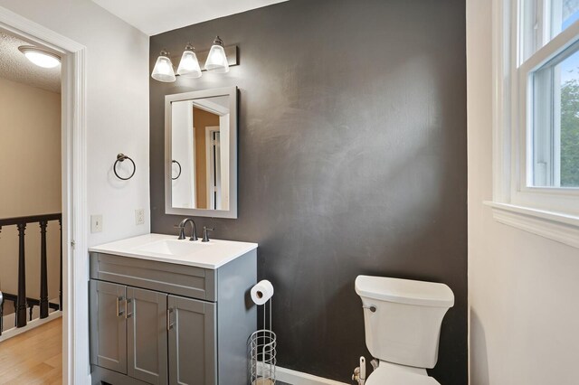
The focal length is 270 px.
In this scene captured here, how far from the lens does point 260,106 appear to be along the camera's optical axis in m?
1.80

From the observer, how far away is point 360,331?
1586 millimetres

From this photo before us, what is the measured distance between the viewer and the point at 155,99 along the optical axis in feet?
6.93

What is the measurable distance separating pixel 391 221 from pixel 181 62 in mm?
1733

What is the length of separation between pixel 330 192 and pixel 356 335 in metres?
0.87

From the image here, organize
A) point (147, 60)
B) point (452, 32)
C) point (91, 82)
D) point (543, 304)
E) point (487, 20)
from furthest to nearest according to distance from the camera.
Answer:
1. point (147, 60)
2. point (91, 82)
3. point (452, 32)
4. point (487, 20)
5. point (543, 304)

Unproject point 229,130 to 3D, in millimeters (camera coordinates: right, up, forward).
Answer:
(-415, 428, 1844)

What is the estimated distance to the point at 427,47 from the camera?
57.1 inches

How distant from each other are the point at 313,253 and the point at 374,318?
0.51 m

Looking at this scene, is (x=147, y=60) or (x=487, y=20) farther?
(x=147, y=60)

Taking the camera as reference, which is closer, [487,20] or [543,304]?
[543,304]

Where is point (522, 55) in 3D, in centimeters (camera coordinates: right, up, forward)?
(81, 48, 93)

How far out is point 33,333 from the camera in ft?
7.84

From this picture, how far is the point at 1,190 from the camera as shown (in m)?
2.88

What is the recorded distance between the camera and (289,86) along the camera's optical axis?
1722 millimetres

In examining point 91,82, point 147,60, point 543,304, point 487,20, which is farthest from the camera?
point 147,60

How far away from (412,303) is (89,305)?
191 centimetres

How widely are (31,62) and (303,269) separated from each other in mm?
3012

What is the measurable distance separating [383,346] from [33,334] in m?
2.96

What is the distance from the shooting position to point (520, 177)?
92 cm

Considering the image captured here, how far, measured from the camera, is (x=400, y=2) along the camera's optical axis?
150 centimetres

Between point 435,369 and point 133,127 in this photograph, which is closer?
point 435,369

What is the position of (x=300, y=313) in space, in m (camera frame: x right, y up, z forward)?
(0.07, -0.77, 1.71)
